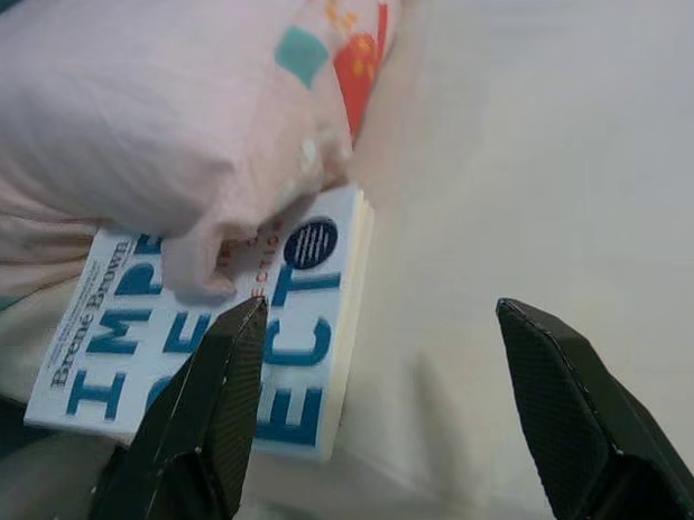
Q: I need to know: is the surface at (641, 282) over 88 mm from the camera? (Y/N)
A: Y
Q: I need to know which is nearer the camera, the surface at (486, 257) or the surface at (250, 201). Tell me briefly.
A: Pretty sure it's the surface at (250, 201).
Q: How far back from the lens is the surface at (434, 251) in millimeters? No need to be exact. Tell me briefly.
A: The surface at (434, 251) sits about 222 mm away.
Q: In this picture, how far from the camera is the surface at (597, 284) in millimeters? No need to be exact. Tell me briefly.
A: About 188 mm from the camera.
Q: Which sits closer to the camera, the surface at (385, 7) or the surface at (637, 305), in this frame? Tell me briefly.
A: The surface at (637, 305) is closer.
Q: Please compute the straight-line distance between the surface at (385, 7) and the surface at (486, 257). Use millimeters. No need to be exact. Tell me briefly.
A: 216 mm
